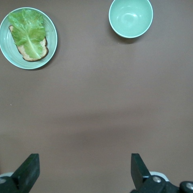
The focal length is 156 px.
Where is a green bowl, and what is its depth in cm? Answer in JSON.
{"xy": [130, 18], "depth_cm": 51.3}
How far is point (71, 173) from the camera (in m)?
0.60
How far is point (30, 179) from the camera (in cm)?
13.0
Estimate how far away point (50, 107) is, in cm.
57.0
